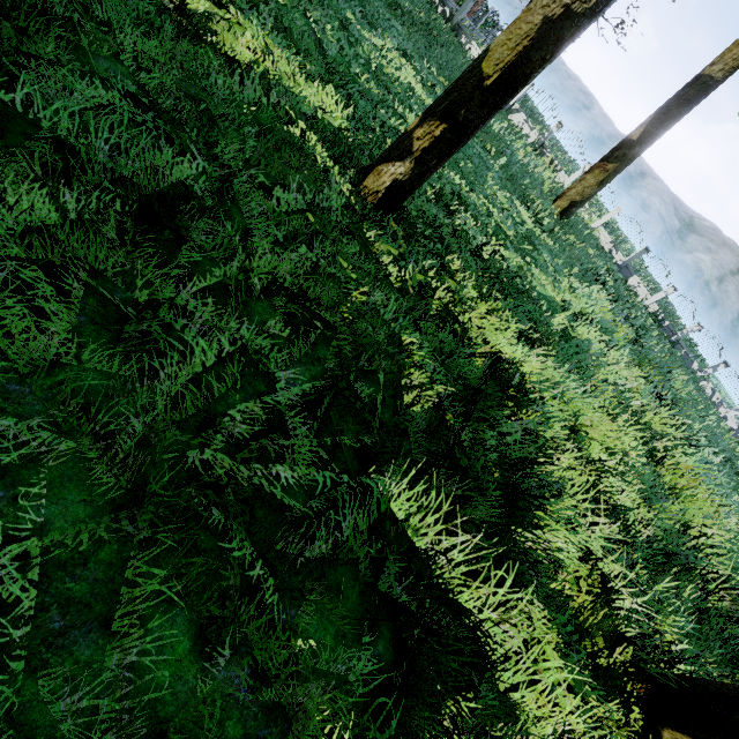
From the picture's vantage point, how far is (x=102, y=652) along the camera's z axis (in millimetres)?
1940

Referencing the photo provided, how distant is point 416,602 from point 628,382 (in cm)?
1102

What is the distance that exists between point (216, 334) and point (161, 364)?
19.8 inches

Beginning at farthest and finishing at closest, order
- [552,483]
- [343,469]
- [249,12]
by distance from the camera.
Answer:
[249,12], [552,483], [343,469]

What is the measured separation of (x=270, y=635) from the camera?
2.47 metres

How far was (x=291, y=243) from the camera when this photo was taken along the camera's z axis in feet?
14.3

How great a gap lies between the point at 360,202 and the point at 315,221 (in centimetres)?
152

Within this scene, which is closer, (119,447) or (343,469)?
(119,447)

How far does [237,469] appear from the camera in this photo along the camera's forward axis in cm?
282

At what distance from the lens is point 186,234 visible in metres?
3.49

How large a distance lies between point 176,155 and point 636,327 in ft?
62.7

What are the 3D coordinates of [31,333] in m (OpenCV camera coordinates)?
(-2.04, -0.22, 2.23)

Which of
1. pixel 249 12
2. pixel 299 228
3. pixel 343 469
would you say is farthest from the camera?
pixel 249 12

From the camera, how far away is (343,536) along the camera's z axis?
315 centimetres

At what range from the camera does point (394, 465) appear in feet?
12.5

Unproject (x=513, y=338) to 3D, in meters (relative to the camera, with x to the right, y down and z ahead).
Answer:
(2.69, -0.57, 6.92)

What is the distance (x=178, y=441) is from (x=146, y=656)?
4.04 feet

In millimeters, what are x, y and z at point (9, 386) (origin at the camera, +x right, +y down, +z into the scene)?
(-2120, 99, 2178)

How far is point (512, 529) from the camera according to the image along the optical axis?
448 cm

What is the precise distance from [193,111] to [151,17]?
5.25ft

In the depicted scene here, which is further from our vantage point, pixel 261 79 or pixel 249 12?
pixel 249 12

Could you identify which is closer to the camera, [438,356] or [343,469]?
[343,469]

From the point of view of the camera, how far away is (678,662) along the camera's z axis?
5066 millimetres
